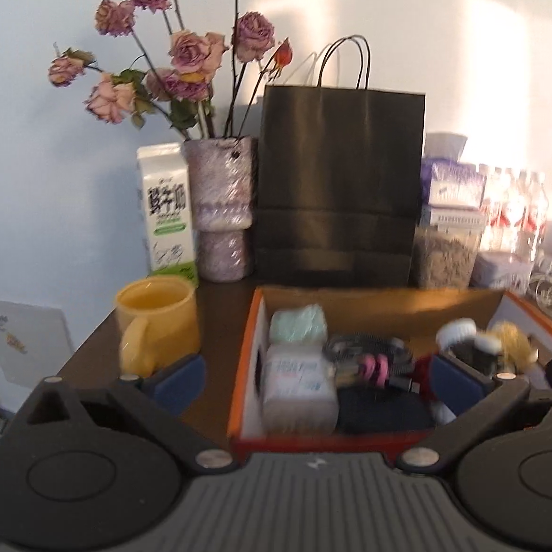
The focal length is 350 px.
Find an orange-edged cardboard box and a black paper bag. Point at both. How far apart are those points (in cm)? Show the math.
Orange-edged cardboard box: at (410, 315), depth ≈ 42.4 cm
Black paper bag: at (337, 153), depth ≈ 52.0 cm
Gap across the image ≈ 24.9 cm
Depth gap = 52.0 - 42.4 = 9.6 cm
Distance = √(gap across the image² + depth gap²) = √(24.9² + 9.6²) = 26.7 cm
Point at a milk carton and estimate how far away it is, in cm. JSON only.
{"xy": [164, 181], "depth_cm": 46.6}
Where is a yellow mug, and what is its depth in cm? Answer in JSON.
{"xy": [156, 330], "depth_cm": 32.9}
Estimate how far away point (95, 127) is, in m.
0.583
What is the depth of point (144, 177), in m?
0.446
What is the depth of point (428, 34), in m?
0.531
